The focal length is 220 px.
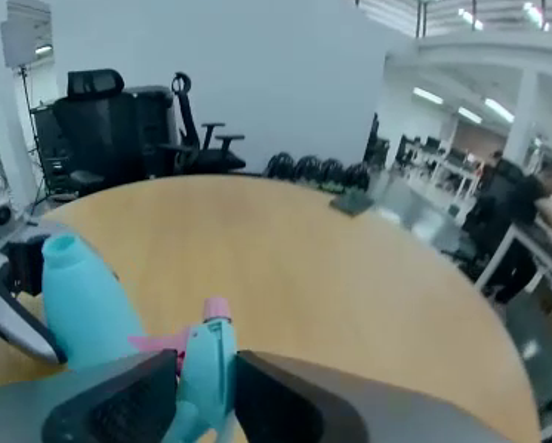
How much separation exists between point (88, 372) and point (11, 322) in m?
0.11

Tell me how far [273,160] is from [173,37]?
1689mm

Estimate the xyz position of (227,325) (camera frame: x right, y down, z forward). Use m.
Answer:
(-0.022, 0.052, 0.103)

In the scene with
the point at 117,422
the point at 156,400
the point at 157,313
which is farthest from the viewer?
the point at 157,313

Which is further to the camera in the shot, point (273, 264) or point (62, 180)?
point (62, 180)

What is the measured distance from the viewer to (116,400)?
4.6 centimetres

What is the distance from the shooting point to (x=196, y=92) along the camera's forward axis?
6.844 feet

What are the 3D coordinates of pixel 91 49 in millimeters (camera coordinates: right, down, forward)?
(-1747, -1925, 1520)

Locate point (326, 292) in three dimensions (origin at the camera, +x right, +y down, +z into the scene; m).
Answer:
(0.079, 0.105, 0.340)

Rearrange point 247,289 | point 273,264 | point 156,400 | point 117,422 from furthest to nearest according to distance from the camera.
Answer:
point 273,264 > point 247,289 > point 156,400 > point 117,422

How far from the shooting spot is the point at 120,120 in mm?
1113

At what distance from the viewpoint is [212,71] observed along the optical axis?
6.704 ft

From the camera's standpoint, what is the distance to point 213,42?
1918 mm

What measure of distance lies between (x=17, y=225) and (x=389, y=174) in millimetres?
5337

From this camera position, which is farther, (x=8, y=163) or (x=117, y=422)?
(x=8, y=163)

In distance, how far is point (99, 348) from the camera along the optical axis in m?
0.10

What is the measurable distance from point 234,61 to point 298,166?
1318 millimetres

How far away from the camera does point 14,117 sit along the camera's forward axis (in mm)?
1163

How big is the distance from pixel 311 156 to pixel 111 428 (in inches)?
114.36

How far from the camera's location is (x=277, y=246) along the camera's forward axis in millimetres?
414

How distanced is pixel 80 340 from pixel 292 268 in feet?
1.03

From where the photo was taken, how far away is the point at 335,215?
0.59m

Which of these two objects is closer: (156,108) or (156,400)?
(156,400)
